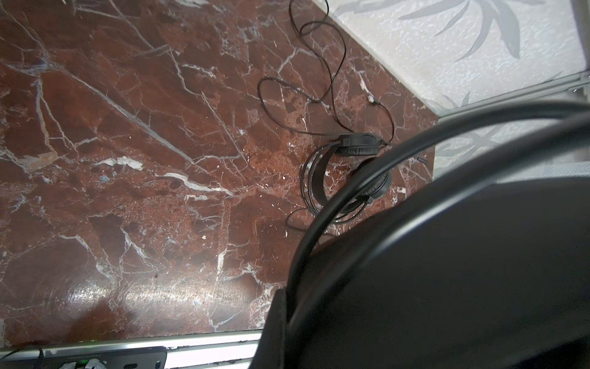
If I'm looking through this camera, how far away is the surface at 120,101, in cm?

About 30.9cm

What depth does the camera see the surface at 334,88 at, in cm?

About 53.8cm

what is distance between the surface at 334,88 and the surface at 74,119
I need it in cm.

About 50.3cm

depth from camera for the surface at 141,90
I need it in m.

About 0.323m

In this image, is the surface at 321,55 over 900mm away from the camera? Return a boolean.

False

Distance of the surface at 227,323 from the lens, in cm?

About 38.1cm

